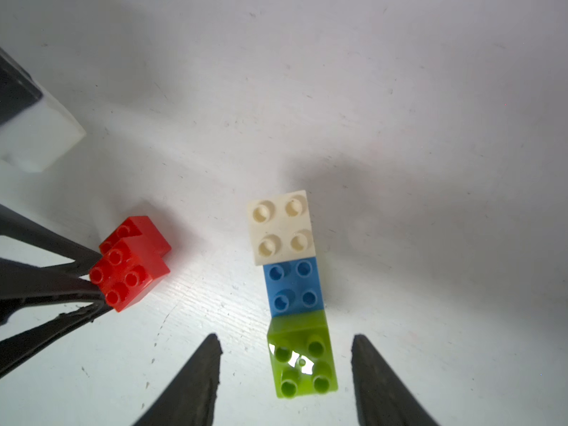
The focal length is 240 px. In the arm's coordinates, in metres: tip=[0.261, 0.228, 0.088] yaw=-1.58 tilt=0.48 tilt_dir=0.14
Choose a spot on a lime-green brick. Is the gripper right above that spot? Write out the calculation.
Lime-green brick: at (300, 350)
Spot straight below the gripper: (286, 314)
Error right in the image ≈ 0.008 m
Error up in the image ≈ -0.013 m
Image right, in the arm's axes = (cos(yaw), sin(yaw)) = (cos(-1.58), sin(-1.58)) = (-0.009, -1.000)
Image up, in the arm's axes = (-sin(yaw), cos(yaw)) = (1.000, -0.009)
Move = error right × image right + error up × image up = 0.008 × (-0.009, -1.000) + (-0.013) × (1.000, -0.009) = (-0.013, -0.008) m
New position = tip + move = (0.261, 0.228) + (-0.013, -0.008) = (0.248, 0.220) m
Length of the move = √((-0.013)² + (-0.008)²) = 0.015 m
Lined up (within 0.02 m)? 0.015 < 0.02, so yes
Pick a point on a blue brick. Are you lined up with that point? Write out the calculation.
Blue brick: at (293, 283)
Spot straight below the gripper: (286, 314)
Error right in the image ≈ 0.004 m
Error up in the image ≈ 0.013 m
Image right, in the arm's axes = (cos(yaw), sin(yaw)) = (cos(-1.58), sin(-1.58)) = (-0.009, -1.000)
Image up, in the arm's axes = (-sin(yaw), cos(yaw)) = (1.000, -0.009)
Move = error right × image right + error up × image up = 0.004 × (-0.009, -1.000) + 0.013 × (1.000, -0.009) = (0.013, -0.004) m
New position = tip + move = (0.261, 0.228) + (0.013, -0.004) = (0.274, 0.224) m
Length of the move = √(0.013² + (-0.004)²) = 0.014 m
Lined up (within 0.02 m)? 0.014 < 0.02, so yes
